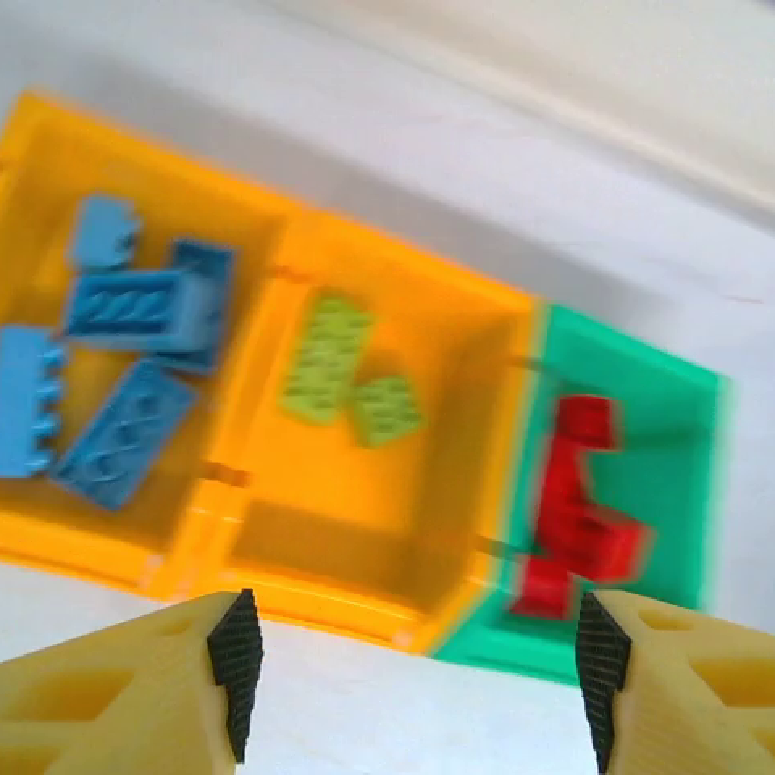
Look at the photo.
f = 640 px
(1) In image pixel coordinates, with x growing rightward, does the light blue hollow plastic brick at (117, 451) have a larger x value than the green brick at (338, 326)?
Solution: no
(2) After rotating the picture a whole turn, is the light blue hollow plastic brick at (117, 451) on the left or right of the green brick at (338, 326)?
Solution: left
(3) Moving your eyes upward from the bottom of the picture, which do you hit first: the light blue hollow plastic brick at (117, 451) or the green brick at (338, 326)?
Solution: the light blue hollow plastic brick
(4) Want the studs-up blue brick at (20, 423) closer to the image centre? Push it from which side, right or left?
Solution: left
